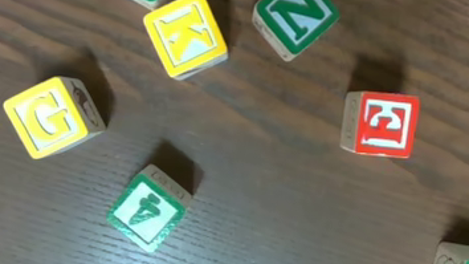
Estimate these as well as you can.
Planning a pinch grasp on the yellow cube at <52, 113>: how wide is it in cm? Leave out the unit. 3.6
